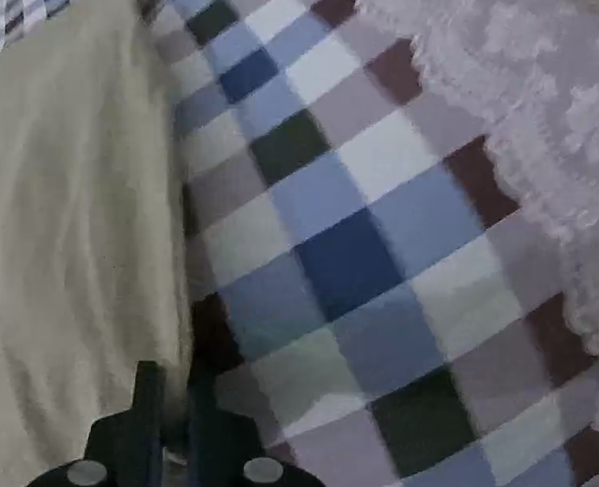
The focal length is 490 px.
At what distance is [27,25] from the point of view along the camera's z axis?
343 mm

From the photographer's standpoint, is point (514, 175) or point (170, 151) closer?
point (514, 175)

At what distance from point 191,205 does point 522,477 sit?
0.448 ft

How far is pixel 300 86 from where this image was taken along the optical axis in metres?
0.170

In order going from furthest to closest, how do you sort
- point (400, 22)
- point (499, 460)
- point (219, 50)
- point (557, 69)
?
point (219, 50) > point (400, 22) > point (557, 69) > point (499, 460)

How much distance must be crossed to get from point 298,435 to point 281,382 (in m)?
0.015

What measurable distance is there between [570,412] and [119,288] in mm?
142

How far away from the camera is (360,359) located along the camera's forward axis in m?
0.127

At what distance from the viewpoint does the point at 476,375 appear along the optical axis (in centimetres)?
11.8

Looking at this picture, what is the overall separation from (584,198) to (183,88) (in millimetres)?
159

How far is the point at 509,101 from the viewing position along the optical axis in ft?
0.451

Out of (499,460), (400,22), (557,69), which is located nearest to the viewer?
(499,460)

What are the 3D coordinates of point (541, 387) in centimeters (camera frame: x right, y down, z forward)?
(6.5, 3.6, 11.4)

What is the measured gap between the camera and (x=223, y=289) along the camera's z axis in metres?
0.147

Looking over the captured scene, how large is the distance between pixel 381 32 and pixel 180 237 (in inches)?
4.02

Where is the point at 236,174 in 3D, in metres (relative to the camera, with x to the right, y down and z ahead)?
(-0.021, -0.023, 0.163)

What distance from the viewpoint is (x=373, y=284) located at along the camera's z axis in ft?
0.431

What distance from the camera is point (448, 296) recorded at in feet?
0.411

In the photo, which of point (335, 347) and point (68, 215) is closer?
point (335, 347)

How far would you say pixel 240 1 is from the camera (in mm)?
209

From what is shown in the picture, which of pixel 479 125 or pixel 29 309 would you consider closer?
pixel 479 125

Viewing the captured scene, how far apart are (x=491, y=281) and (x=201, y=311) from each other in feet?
0.279

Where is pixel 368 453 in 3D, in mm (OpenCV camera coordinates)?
(20, 54, 120)
